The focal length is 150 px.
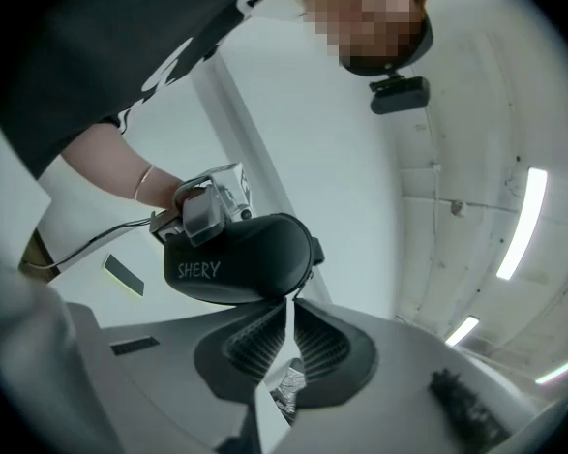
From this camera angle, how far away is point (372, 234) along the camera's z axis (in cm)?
126.4

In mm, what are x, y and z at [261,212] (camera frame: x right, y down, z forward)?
(-134, -87, 869)

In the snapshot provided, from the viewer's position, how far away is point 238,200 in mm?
189

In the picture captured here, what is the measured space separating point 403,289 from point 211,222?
3.40 metres

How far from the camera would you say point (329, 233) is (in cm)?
96.6

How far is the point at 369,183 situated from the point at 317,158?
0.60 meters

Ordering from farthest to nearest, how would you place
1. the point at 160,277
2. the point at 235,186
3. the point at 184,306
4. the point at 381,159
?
the point at 381,159
the point at 184,306
the point at 160,277
the point at 235,186

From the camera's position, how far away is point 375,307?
1755 mm

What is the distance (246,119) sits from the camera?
638 millimetres

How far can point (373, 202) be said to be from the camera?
3.872 ft

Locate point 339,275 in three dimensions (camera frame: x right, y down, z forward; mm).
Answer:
(446, 396, 1112)

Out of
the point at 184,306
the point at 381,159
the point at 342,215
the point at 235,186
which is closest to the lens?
the point at 235,186

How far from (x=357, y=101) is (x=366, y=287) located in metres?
1.84

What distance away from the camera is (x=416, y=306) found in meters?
2.06

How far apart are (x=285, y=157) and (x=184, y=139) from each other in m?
0.54

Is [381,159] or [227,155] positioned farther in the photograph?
[381,159]

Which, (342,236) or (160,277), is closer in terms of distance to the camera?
(160,277)

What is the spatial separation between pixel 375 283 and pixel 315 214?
1.37m

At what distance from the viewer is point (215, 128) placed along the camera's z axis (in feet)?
2.13

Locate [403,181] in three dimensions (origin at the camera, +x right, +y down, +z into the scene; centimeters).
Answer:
(143.9, -54.5, 140.4)

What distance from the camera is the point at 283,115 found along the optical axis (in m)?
0.67

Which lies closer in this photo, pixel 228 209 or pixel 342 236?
pixel 228 209

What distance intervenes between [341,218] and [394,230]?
110.0 cm
